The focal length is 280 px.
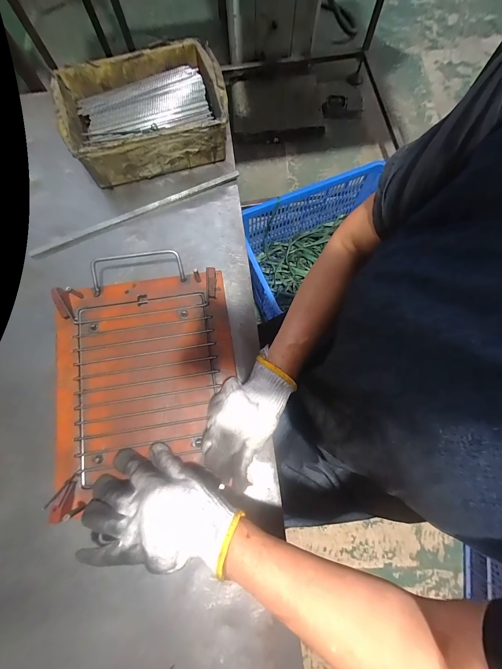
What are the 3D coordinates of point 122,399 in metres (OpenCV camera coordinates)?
(-0.176, 0.088, 0.378)

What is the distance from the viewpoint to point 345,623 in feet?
0.724

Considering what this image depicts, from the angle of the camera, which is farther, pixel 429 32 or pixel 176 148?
pixel 429 32

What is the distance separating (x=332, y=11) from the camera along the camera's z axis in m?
1.403

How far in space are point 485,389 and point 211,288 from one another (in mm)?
327

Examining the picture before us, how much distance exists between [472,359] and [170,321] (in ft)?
1.145

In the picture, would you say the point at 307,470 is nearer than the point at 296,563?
No

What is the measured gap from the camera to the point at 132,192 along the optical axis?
47.4 cm

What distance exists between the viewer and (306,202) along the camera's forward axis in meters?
1.043

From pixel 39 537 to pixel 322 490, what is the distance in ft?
1.360

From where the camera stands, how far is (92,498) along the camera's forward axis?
0.346m

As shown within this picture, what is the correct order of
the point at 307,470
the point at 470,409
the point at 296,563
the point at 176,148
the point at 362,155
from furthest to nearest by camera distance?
1. the point at 362,155
2. the point at 307,470
3. the point at 176,148
4. the point at 296,563
5. the point at 470,409

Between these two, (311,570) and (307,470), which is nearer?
(311,570)

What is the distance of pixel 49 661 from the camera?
321 mm

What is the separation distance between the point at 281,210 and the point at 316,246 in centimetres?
20.6

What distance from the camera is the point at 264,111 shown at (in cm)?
126.5

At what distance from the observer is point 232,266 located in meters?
0.446

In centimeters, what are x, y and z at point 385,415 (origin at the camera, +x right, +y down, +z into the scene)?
(11.7, 7.0, 24.0)

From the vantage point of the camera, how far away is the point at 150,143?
0.414 metres

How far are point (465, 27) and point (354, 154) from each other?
2.775 ft

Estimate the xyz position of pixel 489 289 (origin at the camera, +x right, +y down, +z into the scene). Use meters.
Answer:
(0.145, -0.027, 0.168)

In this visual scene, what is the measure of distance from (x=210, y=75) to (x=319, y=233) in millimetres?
797

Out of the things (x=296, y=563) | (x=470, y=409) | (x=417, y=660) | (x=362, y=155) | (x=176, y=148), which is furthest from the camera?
(x=362, y=155)
